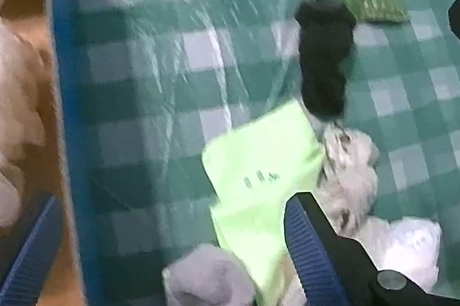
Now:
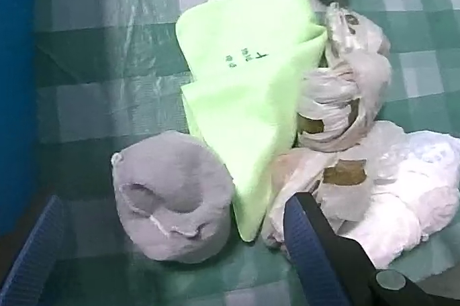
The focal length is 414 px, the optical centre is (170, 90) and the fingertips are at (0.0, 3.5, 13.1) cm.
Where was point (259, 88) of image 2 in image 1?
[271, 205]
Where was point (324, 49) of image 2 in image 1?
[323, 166]
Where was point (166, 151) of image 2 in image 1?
[203, 266]
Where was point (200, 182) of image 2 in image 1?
[230, 285]
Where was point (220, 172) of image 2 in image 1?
[245, 278]
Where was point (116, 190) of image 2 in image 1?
[167, 295]
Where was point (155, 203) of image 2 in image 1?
[197, 302]
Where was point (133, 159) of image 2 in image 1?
[178, 273]
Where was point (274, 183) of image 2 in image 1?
[286, 276]
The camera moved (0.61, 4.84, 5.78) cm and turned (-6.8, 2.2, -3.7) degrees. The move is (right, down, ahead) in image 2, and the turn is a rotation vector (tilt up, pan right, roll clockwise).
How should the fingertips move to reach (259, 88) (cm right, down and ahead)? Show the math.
In image 1: (271, 205)
Lens distortion: too large to triangulate
Depth ≈ 20.8 cm
Right of the camera = (x - centre x) × depth / focal length = (259 - 170) × 20.8 / 414 = 4.5 cm
Down from the camera = (y - centre y) × depth / focal length = (88 - 90) × 20.8 / 414 = -0.1 cm
Offset = (right, down, depth) - fingertips = (4.5, -0.1, 20.8) - (0.0, 3.5, 13.1) = (4.5, -3.6, 7.7) cm
Is that point where the fingertips would close? no
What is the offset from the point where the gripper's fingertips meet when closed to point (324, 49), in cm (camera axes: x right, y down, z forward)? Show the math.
In image 1: (323, 166)
Lens distortion: too large to triangulate
Depth ≈ 22.2 cm
Right of the camera ≈ 8.7 cm
Down from the camera ≈ -2.3 cm
Offset = (right, down, depth) - fingertips = (8.7, -2.3, 22.2) - (0.0, 3.5, 13.1) = (8.7, -5.8, 9.1) cm
Is that point where the fingertips would close? no
